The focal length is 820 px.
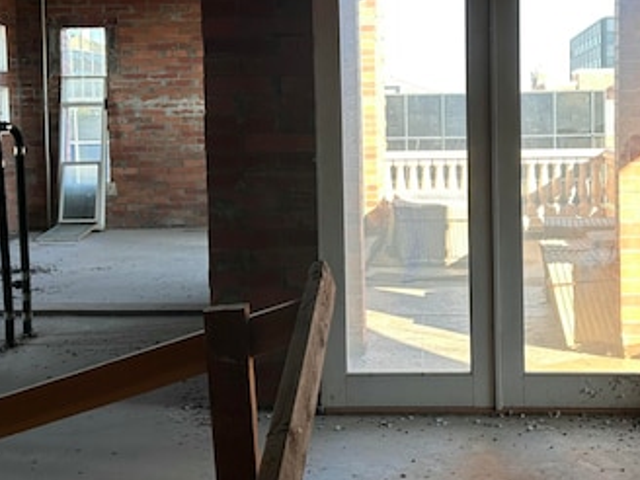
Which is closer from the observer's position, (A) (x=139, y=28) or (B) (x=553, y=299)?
(B) (x=553, y=299)

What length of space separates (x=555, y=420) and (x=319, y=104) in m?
1.69

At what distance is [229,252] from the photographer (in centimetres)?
372

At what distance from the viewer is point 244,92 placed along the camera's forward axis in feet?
11.8

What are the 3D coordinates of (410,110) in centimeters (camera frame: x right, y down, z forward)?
(39, -56, 349)

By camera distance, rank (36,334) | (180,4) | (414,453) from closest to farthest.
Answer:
1. (414,453)
2. (36,334)
3. (180,4)

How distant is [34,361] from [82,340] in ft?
1.50

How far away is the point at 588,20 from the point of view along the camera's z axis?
129 inches

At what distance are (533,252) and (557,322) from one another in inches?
12.7

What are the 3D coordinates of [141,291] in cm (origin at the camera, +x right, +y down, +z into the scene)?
(-138, 39, 671)

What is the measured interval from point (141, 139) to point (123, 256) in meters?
2.55

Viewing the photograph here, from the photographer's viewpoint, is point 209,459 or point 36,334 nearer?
point 209,459

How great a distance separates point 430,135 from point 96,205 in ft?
25.9

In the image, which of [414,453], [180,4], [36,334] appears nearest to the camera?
[414,453]

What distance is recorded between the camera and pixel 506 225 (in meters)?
3.45

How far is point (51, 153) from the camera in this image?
10.8 metres

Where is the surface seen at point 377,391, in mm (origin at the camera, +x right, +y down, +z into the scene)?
(260, 660, 3664)

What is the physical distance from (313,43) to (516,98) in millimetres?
903

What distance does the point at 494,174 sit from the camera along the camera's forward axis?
343 cm

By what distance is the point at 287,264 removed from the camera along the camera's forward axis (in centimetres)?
367

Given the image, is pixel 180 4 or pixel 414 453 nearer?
pixel 414 453

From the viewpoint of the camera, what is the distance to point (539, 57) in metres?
3.33

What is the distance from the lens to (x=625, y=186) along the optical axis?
337cm
